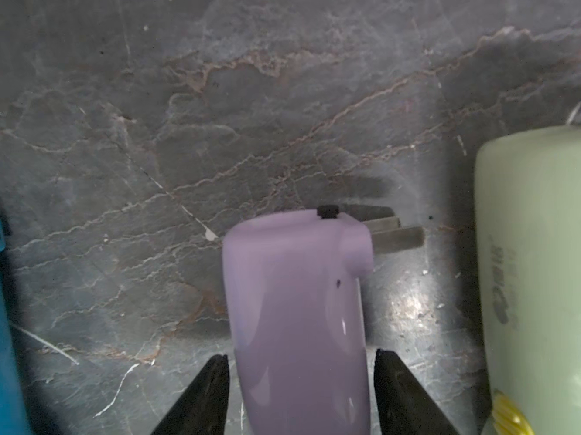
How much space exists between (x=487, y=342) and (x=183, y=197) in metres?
0.10

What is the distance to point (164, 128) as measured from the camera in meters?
0.09

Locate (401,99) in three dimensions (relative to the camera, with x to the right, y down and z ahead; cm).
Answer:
(3.3, -3.3, 8.4)

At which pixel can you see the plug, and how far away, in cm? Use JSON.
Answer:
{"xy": [398, 236], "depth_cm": 9.4}

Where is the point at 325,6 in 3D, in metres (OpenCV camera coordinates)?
(0.010, -0.056, 0.080)

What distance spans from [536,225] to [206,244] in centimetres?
9.1

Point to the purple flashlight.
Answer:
[296,320]

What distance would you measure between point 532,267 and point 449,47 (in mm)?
58

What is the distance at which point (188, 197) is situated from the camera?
0.10 metres

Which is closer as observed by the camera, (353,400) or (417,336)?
(353,400)

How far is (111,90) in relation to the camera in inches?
3.63

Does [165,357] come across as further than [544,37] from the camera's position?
Yes

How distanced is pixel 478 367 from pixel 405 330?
0.094 feet

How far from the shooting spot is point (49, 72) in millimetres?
93

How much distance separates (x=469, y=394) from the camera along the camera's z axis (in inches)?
4.13

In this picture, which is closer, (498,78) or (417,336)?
(498,78)

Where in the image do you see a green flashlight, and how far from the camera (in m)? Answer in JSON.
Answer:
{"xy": [572, 297], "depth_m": 0.061}

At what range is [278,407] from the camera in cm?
7.5

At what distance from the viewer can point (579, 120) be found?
0.08m

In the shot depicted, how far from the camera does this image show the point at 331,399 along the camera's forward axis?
0.07m
